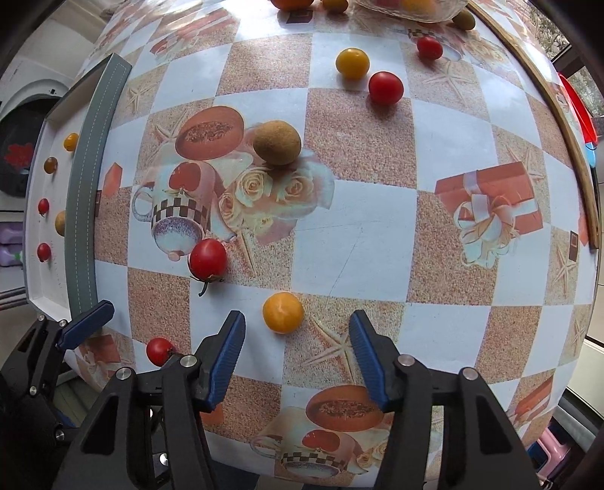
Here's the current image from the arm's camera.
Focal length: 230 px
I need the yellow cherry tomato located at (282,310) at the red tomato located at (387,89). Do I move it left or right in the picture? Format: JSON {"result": "right"}
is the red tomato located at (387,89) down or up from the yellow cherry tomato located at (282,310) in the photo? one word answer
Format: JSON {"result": "up"}
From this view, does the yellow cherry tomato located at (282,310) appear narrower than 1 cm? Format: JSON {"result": false}
